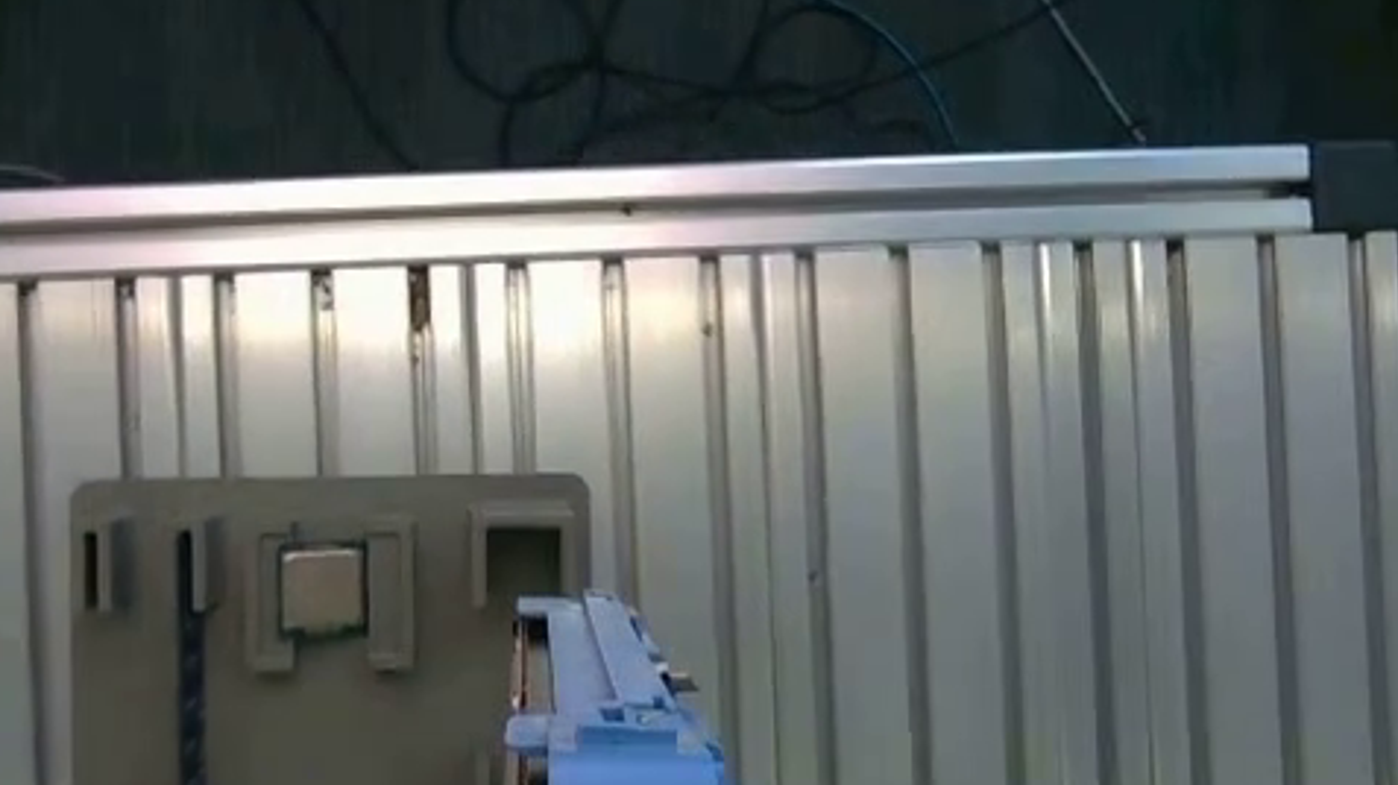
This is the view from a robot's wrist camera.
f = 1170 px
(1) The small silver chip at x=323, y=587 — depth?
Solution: approx. 0.455 metres
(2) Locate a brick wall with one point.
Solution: not in frame
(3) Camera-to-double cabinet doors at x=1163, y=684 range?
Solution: no double cabinet doors visible
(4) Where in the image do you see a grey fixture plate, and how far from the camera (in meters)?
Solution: x=329, y=698, 0.466 metres
